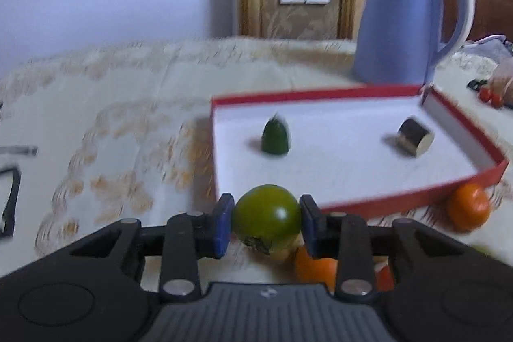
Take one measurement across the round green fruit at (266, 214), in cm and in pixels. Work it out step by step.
True size ≈ 3.3 cm
Edge pixels: (261, 253), (271, 184)
Apparent size = √((271 − 261)² + (253 − 184)²) = 70 px
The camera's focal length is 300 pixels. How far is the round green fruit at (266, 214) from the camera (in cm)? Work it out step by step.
Depth = focal length × true size / apparent size = 300 × 3.3 / 70 = 14.1 cm
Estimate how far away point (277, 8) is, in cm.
90.8
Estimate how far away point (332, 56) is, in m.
0.605
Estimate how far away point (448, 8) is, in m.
1.031
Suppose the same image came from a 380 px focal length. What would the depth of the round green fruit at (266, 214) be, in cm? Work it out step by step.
Depth = focal length × true size / apparent size = 380 × 3.3 / 70 = 17.9 cm
